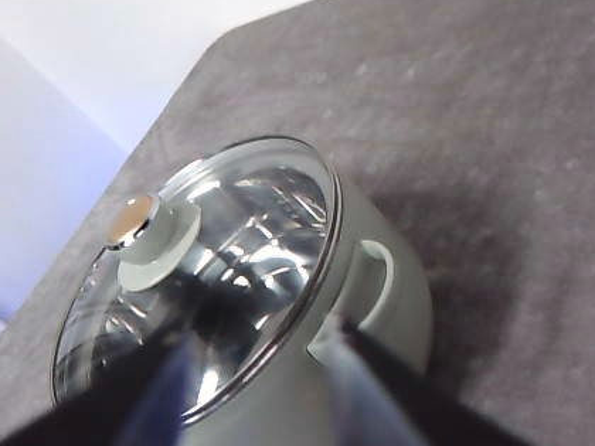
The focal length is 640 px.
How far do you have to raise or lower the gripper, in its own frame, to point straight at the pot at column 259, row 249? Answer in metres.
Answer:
down: 0.145 m
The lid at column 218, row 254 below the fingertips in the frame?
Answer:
no
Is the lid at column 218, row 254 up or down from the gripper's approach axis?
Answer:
down
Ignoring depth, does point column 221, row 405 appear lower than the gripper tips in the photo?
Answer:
yes
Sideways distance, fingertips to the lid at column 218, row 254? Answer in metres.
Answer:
left: 0.033 m
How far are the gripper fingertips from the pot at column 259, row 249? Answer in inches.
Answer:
14.8 in
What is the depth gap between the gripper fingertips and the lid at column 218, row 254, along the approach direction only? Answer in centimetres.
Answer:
34.8 cm
